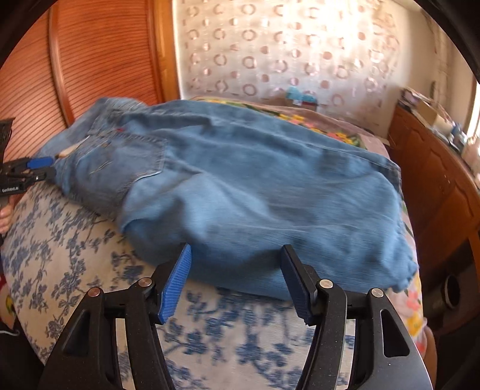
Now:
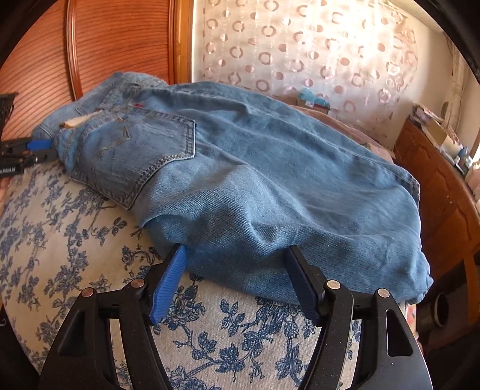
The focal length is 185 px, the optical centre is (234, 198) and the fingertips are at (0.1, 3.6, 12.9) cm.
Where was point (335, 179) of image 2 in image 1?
[300, 174]
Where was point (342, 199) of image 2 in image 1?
[304, 193]
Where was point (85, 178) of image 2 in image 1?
[81, 199]
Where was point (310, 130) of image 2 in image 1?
[276, 131]
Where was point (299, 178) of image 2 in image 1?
[261, 178]
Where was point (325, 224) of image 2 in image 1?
[281, 218]
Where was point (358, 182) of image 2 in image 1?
[326, 175]
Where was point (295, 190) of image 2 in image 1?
[256, 190]
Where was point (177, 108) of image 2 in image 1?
[152, 129]
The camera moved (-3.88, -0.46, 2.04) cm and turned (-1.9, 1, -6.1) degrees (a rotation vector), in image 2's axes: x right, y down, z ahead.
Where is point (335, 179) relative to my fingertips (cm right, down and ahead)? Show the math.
In image 1: (300, 174)
Lens distortion: too large to triangulate
Depth by eye ~ 18.9 cm
Right of the camera ~ 11.5 cm
Down from the camera ~ -2.2 cm
Offset = (right, down, depth) - fingertips = (11.5, -2.2, 18.9) - (0.1, 3.6, 12.9) = (11.4, -5.8, 6.0) cm
Between the fingers? no
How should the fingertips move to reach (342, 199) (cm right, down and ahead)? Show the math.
In image 1: (304, 193)
Lens distortion: too large to triangulate
Depth by eye ~ 16.2 cm
Right of the camera ~ 10.8 cm
Down from the camera ~ 0.0 cm
Offset = (right, down, depth) - fingertips = (10.8, 0.0, 16.2) - (0.1, 3.6, 12.9) = (10.7, -3.6, 3.3) cm
Between the fingers? no
